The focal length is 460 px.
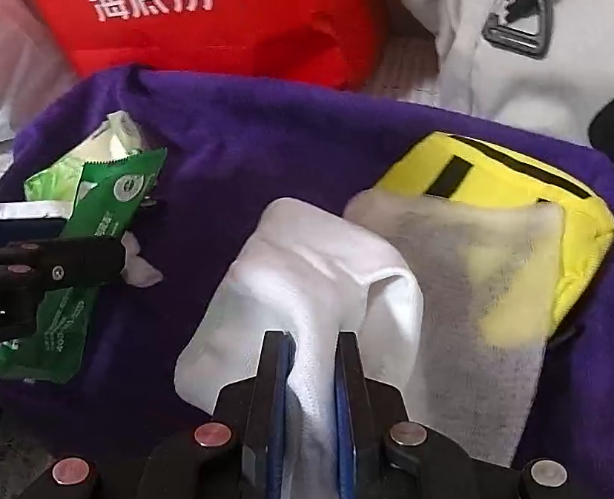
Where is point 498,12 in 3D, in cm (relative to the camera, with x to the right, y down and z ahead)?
(8.9, -10.8, 17.7)

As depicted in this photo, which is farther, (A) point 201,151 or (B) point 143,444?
(A) point 201,151

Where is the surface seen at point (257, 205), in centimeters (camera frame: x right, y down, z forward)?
(-2.5, -2.2, 23.4)

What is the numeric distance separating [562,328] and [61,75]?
38.7 centimetres

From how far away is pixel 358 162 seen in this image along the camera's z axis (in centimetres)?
23.2

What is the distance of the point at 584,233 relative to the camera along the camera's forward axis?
133 millimetres

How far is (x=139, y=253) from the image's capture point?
0.228 meters

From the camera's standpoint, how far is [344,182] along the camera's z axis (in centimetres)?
22.9

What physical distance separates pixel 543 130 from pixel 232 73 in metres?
0.176

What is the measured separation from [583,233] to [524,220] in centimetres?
2.5

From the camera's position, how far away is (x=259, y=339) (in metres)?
0.126

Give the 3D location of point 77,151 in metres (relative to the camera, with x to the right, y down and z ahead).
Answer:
(-0.139, -0.058, 0.246)

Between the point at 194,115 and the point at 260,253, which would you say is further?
the point at 194,115

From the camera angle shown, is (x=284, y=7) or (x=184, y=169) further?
(x=184, y=169)

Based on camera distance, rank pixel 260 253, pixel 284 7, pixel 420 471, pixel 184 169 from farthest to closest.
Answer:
pixel 184 169, pixel 284 7, pixel 260 253, pixel 420 471

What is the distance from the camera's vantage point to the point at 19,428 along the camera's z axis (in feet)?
0.616

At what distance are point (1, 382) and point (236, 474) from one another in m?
0.159

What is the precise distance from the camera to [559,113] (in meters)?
0.181

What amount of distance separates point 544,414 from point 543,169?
9.5cm

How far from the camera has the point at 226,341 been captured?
0.432 feet

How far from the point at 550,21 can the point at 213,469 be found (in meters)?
0.206

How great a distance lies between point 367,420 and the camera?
0.273 feet

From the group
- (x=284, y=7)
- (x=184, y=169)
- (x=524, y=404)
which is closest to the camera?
(x=524, y=404)
